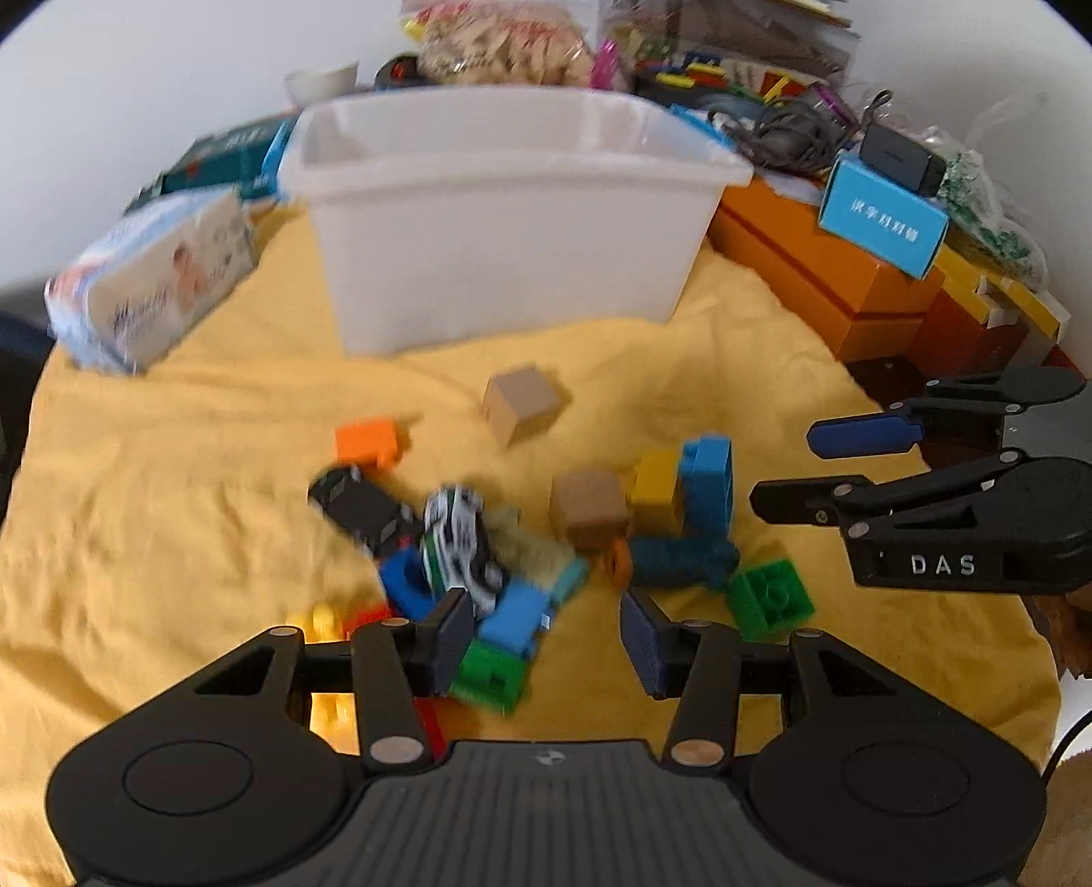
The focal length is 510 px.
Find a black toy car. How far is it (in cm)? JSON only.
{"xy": [362, 509], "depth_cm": 22.1}
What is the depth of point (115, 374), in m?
0.26
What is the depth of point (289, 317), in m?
0.32
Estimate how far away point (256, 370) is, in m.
0.28
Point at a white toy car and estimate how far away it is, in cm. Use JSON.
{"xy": [461, 540], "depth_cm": 20.1}
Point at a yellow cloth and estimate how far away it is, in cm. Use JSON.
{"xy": [171, 519], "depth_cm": 21.1}
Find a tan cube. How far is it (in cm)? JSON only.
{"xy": [523, 410], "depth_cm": 24.9}
